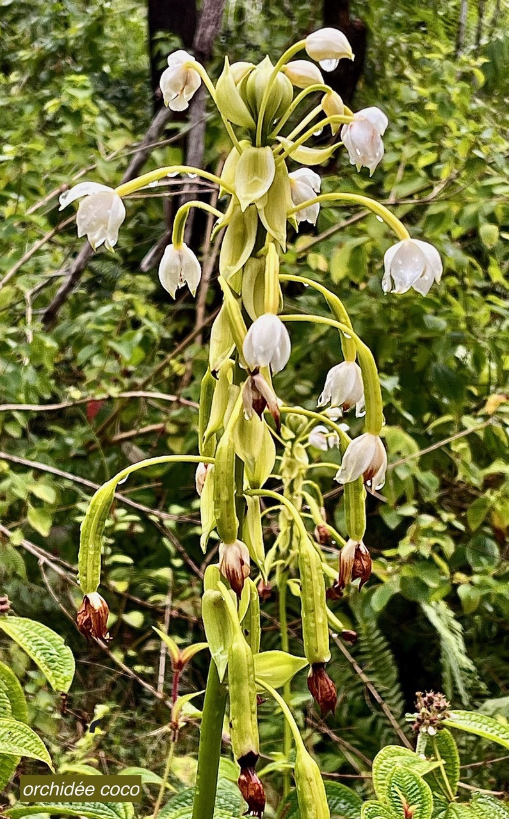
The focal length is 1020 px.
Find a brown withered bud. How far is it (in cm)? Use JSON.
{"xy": [260, 398], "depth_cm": 31.9}
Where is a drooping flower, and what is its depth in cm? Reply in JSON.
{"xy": [365, 137], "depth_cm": 33.7}
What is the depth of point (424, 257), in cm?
34.4
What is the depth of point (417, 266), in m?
0.344
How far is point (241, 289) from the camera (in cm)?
34.3
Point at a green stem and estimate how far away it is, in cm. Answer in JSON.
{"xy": [287, 684], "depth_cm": 51.3}
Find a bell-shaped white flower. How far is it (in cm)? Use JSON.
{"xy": [96, 212], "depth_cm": 34.2}
